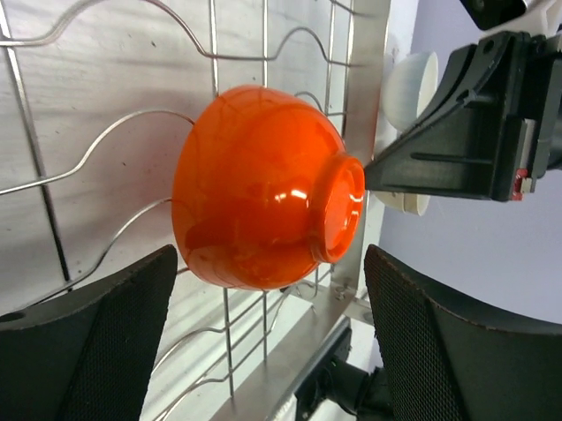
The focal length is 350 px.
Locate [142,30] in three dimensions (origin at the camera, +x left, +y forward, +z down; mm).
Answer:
(70, 175, -92)

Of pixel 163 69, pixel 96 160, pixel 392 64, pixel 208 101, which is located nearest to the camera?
pixel 96 160

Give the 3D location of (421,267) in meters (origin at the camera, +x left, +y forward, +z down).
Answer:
(-0.301, 0.733, 0.124)

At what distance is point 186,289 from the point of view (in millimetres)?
245

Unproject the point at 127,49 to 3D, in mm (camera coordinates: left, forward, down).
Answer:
(76, 170, -79)

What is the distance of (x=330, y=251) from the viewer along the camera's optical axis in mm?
160

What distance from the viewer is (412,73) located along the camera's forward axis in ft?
1.504

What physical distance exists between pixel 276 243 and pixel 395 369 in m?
0.065

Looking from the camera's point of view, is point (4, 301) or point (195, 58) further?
point (195, 58)

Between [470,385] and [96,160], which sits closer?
[470,385]

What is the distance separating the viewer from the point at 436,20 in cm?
61.0

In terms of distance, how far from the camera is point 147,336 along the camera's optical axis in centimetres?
11.8

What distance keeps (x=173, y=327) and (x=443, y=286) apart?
0.196 m

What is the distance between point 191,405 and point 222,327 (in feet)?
0.216

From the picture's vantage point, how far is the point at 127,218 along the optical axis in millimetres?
192

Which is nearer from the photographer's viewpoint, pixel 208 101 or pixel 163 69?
pixel 163 69

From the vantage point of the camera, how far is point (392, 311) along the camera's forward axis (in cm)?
11.3

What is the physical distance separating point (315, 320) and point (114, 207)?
0.202 meters

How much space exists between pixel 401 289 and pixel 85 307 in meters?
0.088

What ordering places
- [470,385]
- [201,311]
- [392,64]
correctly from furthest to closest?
[392,64]
[201,311]
[470,385]

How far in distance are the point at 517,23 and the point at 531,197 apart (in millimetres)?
494

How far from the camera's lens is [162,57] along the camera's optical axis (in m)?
0.188

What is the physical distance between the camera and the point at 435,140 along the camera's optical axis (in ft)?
0.706
